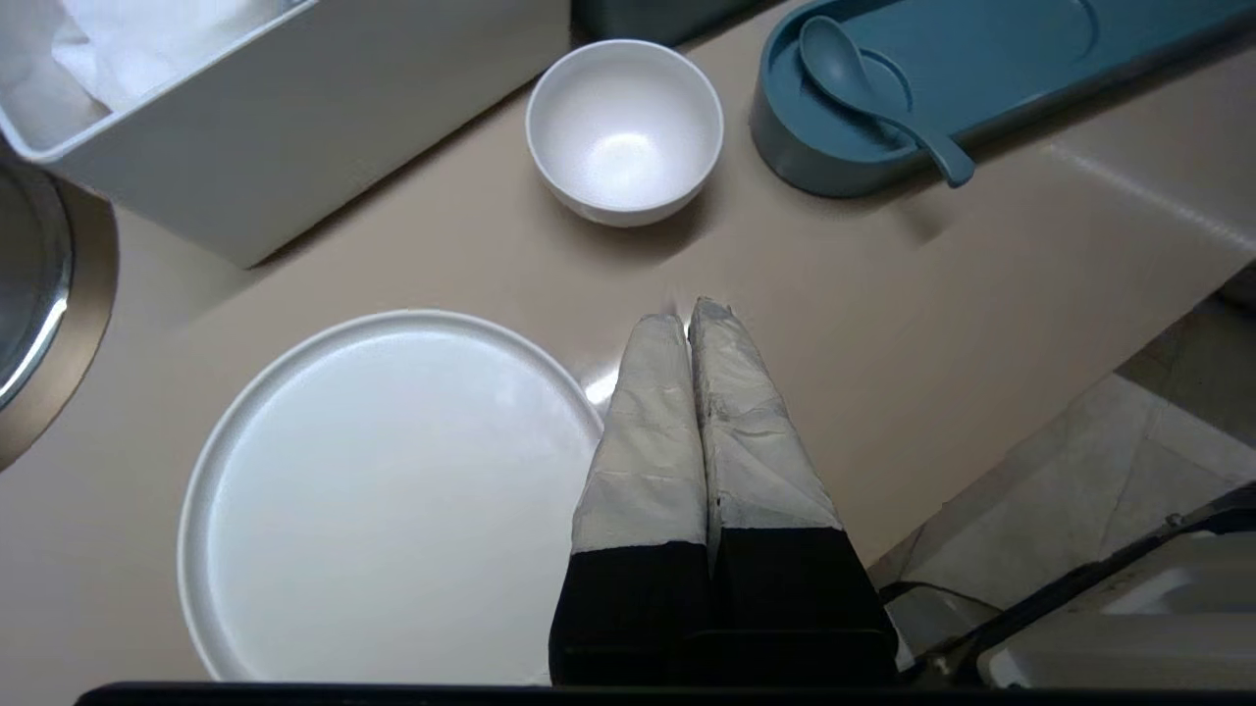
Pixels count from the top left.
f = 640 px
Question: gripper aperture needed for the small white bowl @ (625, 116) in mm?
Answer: 113mm

